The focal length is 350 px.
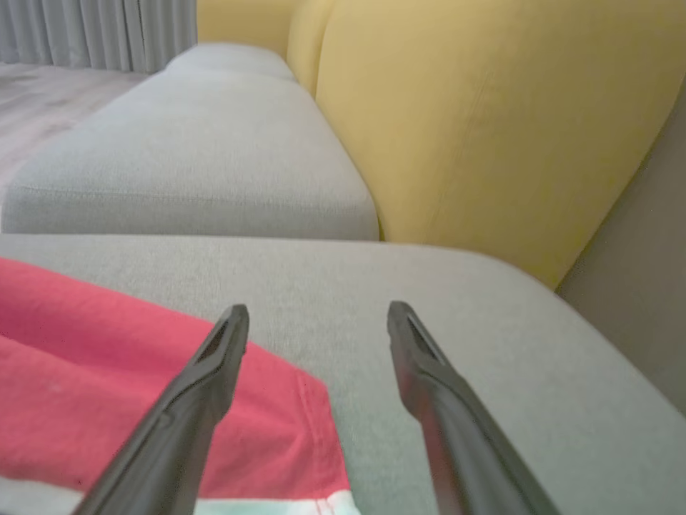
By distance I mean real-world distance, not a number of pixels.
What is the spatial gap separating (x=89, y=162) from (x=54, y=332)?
16.92 inches

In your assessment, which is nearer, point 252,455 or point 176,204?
point 252,455

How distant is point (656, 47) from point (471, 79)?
211 mm

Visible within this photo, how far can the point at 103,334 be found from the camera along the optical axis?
0.15 meters

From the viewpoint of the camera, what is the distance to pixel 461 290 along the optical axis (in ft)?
1.12

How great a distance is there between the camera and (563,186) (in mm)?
505

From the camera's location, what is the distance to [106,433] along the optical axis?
0.13m

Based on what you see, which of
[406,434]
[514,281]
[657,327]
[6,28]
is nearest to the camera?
[406,434]

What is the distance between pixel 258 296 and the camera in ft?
0.86

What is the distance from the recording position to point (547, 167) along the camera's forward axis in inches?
18.99

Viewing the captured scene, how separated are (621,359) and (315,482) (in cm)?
31.1

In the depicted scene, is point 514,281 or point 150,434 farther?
point 514,281

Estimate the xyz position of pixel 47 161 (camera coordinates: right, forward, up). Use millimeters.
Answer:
(-421, 472, 139)

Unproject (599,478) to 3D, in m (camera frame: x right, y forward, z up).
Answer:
(0.145, 0.196, -0.125)

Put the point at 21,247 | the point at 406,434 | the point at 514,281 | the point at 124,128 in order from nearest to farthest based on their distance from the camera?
1. the point at 406,434
2. the point at 21,247
3. the point at 514,281
4. the point at 124,128

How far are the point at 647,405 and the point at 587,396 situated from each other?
5.7 centimetres

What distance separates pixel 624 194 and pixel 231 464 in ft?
2.15

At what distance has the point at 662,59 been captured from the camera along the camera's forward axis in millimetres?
440

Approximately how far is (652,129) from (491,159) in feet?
0.71

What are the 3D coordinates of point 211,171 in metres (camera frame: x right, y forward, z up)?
(-0.194, 0.515, 0.127)

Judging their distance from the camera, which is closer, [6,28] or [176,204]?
[176,204]

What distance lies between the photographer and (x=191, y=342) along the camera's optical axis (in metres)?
0.17

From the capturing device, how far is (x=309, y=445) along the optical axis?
0.497 feet
